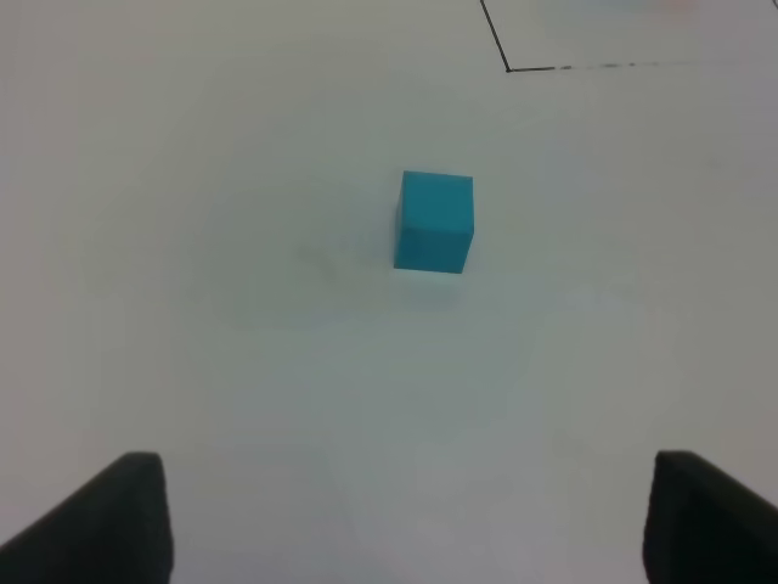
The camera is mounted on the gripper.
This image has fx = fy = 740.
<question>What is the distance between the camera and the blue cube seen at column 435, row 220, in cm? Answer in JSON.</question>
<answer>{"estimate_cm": 39.5}</answer>
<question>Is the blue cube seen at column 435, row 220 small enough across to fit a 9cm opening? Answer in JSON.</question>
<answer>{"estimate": true}</answer>
